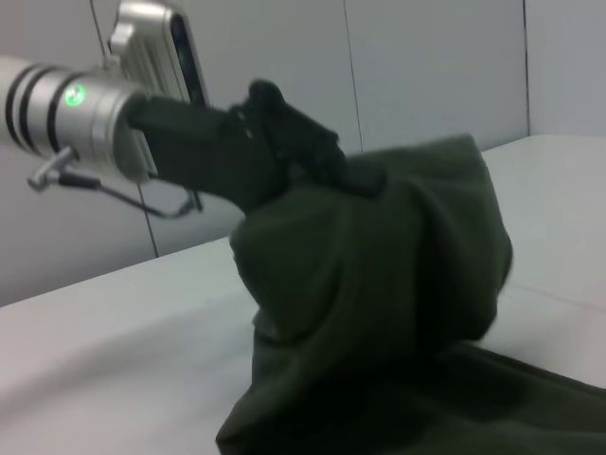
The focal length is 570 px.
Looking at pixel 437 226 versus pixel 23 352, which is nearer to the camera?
pixel 437 226

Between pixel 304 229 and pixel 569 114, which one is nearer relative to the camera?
pixel 304 229

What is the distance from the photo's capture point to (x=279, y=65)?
2.962 ft

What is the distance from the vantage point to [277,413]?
376 millimetres

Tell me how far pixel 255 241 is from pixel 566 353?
25.1 cm

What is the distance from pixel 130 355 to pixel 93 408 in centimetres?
8.0

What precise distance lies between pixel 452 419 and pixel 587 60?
87.5cm

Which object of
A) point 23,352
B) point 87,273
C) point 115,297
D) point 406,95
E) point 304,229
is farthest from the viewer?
point 406,95

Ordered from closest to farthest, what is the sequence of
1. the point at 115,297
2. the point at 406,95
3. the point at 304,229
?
the point at 304,229
the point at 115,297
the point at 406,95

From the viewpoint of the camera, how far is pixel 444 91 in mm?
1068

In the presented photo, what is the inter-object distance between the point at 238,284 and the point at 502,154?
647 mm

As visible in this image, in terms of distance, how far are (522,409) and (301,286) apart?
0.524 ft

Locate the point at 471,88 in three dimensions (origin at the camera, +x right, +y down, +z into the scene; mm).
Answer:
(308, -266, 1094)

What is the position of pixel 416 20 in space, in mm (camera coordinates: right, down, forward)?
(188, -364, 1007)

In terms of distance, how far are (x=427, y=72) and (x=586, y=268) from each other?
1.921 ft

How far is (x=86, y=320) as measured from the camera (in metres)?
0.627

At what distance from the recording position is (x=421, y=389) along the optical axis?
398mm

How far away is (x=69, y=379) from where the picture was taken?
1.660 ft

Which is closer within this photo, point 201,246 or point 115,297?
point 115,297

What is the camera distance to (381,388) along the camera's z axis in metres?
0.406

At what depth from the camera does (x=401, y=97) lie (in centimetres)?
102.5

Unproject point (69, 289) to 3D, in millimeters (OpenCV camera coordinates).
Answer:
(-304, 77, 736)

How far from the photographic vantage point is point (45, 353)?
0.565 m
